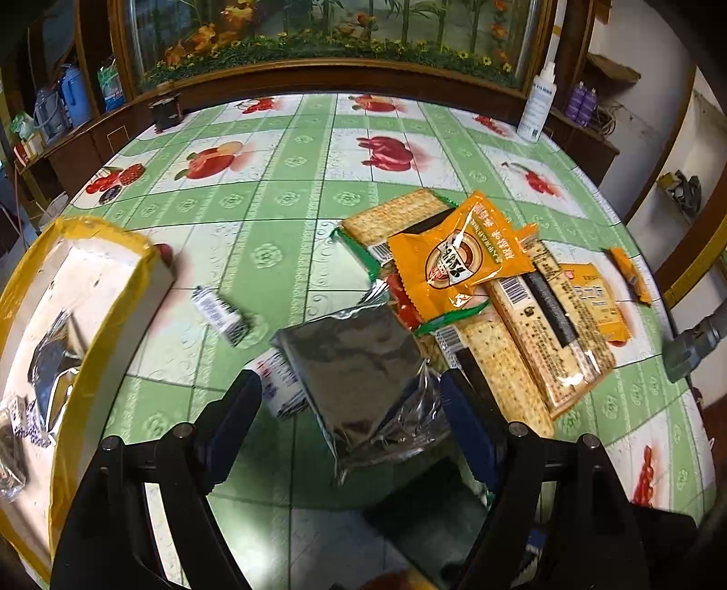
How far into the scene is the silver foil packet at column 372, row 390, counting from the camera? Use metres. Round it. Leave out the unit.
0.12
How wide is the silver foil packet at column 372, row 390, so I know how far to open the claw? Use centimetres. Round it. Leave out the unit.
6
